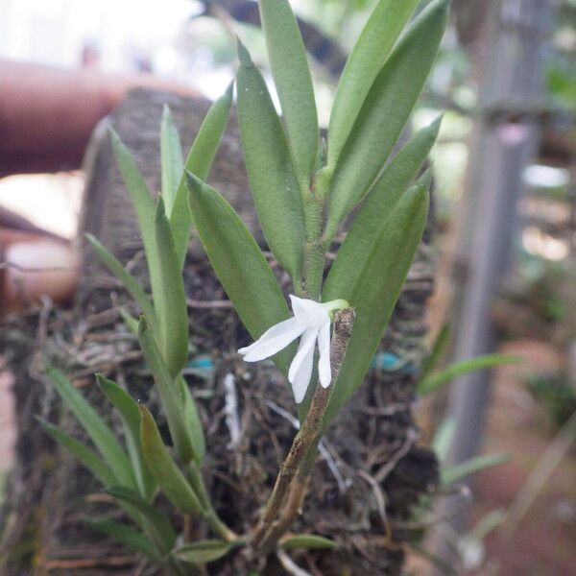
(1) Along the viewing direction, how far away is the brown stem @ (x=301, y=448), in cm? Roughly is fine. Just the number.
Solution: 15
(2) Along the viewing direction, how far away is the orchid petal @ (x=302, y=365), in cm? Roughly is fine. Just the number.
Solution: 14
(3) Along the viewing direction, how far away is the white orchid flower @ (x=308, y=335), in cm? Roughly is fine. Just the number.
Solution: 14
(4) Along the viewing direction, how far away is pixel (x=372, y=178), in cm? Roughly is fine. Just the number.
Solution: 16
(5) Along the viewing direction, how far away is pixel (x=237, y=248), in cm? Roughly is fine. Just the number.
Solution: 15
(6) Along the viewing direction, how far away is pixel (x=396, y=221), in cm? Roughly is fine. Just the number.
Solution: 15
